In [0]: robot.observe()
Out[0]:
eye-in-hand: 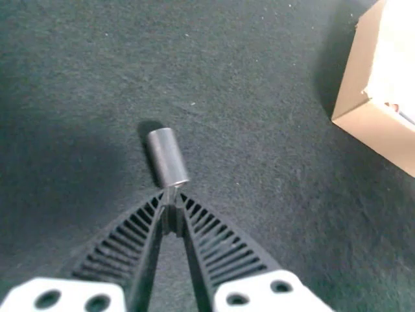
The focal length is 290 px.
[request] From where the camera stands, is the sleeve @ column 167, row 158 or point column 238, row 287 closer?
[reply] Point column 238, row 287.
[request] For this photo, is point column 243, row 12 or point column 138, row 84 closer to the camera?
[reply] Point column 138, row 84.
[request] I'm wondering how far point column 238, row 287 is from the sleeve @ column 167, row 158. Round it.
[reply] Roughly 4 inches.
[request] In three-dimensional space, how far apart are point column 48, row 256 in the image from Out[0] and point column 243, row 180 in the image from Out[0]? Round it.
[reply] Roughly 4 inches.
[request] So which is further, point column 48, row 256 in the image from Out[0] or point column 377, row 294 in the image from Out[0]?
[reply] Point column 377, row 294 in the image from Out[0].
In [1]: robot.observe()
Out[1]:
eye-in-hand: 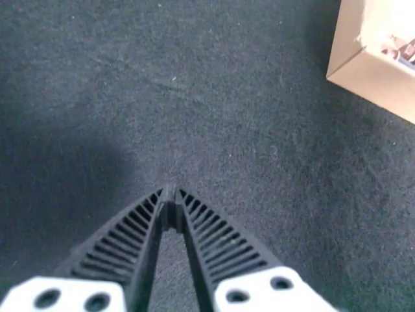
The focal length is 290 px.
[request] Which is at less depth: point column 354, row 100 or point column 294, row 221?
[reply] Point column 294, row 221.
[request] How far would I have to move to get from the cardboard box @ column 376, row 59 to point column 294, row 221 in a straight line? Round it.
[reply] Roughly 5 inches.
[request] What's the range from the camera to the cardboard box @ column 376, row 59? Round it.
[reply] Roughly 7 inches.
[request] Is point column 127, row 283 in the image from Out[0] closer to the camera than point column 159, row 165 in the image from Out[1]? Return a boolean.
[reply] True
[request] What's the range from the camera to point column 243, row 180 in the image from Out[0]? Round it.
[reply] Roughly 7 inches.
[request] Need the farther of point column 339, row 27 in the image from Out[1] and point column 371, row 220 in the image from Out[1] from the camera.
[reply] Point column 339, row 27 in the image from Out[1].
